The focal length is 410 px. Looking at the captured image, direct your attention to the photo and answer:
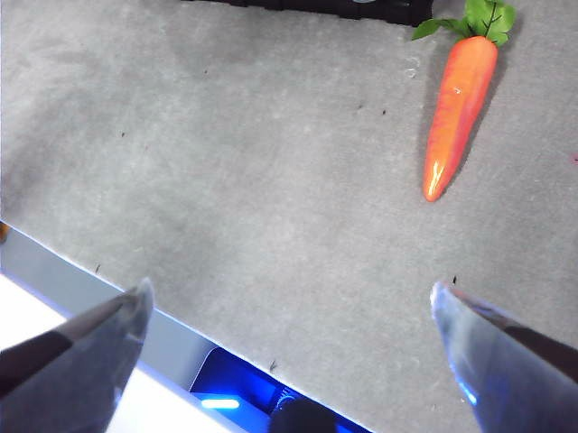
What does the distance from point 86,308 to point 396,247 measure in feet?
1.045

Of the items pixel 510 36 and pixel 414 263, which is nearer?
pixel 414 263

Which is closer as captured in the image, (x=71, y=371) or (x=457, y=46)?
(x=71, y=371)

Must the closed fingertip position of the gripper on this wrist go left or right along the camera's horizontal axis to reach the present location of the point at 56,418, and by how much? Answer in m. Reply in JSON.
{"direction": "left", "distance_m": 0.031}

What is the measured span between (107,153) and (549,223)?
1.462 feet

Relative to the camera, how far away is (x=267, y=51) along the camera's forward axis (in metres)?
0.444

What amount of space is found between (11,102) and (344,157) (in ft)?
1.583

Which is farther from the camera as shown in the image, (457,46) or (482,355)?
(457,46)

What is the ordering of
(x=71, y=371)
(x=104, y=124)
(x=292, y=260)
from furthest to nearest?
(x=104, y=124)
(x=292, y=260)
(x=71, y=371)

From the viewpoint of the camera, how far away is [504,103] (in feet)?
1.138

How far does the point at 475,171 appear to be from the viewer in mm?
337

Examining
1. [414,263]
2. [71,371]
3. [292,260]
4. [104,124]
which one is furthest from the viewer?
[104,124]

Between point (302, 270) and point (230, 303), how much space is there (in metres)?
0.073

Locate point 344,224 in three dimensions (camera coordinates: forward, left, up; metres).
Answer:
(0.358, -0.043, -0.008)

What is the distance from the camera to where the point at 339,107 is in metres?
0.396

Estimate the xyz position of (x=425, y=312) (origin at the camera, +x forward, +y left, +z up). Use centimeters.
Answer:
(31.6, -10.0, -7.6)

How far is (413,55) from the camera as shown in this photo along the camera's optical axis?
38.9 centimetres

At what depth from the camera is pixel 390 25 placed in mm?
407

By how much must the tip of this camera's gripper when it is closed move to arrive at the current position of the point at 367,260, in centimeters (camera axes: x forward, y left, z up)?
(20.9, -6.0, -1.2)

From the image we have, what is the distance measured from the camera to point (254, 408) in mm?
86

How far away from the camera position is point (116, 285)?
411 millimetres

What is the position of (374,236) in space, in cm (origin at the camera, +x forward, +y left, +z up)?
(34.7, -6.7, -1.8)

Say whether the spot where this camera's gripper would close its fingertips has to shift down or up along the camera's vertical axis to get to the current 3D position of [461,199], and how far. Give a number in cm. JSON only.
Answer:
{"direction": "up", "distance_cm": 3.9}

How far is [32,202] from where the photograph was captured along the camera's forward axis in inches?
19.06

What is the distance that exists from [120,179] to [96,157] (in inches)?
2.00

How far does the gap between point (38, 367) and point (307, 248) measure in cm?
30.1

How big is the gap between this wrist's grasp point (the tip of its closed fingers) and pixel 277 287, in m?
0.229
